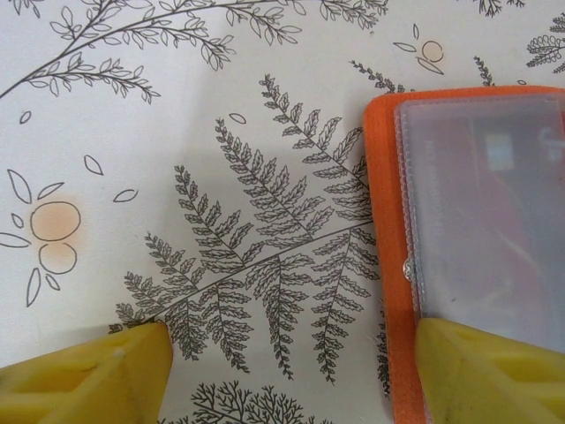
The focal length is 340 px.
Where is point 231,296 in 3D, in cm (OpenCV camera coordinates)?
(-1.5, 2.4, 9.9)

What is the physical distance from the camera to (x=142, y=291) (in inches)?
3.77

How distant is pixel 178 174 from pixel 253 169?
0.022 meters

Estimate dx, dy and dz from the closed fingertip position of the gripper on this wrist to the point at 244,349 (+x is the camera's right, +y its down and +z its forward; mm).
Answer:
(-14, 5, 5)

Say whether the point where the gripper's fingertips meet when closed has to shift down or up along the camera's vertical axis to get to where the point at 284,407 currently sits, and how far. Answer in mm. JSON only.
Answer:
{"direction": "down", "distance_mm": 22}

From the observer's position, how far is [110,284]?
0.310ft

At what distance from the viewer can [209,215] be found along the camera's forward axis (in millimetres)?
99

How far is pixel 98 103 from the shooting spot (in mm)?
97

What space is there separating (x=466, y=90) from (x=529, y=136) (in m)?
0.023

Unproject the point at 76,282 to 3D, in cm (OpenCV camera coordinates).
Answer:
(-5.7, 1.9, 9.3)

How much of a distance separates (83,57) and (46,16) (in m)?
0.015

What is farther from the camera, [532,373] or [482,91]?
[482,91]

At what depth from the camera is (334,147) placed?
0.347ft

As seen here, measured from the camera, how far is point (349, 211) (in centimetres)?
10.5

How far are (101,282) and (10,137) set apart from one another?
0.153ft

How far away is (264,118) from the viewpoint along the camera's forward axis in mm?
103

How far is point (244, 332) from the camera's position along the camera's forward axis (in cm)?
9.9

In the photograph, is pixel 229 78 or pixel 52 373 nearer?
pixel 52 373

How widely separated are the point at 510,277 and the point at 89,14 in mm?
144

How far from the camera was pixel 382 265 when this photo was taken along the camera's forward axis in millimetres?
100

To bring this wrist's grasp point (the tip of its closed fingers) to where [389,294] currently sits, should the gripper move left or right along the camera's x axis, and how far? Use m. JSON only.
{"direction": "right", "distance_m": 0.028}

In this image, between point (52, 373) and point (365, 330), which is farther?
point (365, 330)

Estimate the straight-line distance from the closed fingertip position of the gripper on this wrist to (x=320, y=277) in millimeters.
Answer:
20

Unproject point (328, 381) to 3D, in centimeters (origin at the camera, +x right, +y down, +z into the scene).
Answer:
(1.3, 5.0, 10.1)

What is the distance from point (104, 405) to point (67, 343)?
0.038 m
